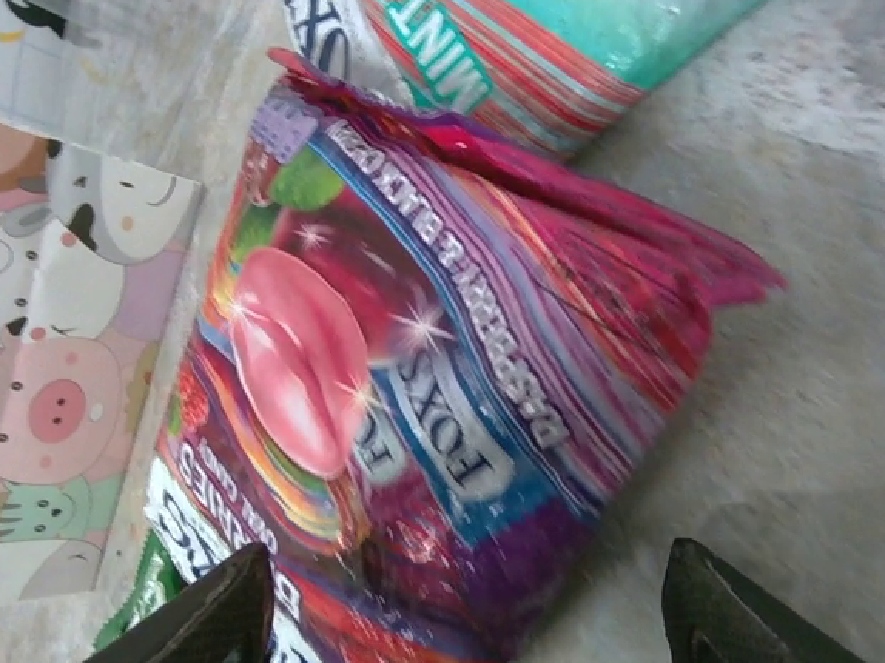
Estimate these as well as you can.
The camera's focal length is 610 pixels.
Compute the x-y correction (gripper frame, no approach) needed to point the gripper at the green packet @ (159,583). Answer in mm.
99 millimeters left / 79 millimeters down
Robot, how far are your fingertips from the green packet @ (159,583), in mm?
Roughly 145 millimeters
